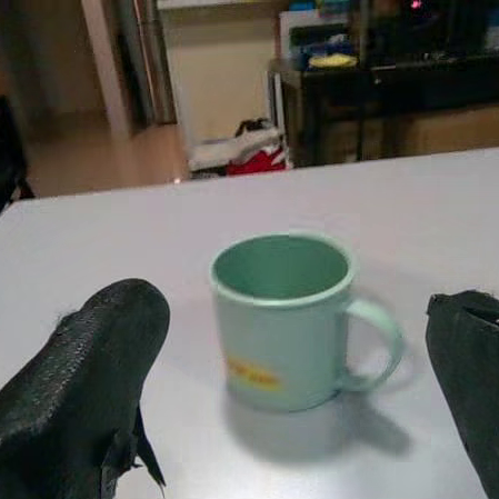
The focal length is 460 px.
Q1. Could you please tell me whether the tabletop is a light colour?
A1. Yes, the tabletop is a light, whitish colour.

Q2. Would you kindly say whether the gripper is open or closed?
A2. The gripper is open, with its two dark fingers spread apart.

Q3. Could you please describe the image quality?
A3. Slightly blurry and grainy.

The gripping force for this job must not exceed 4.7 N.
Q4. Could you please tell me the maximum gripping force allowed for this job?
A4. 4.7 N

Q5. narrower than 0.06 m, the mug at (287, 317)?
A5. no

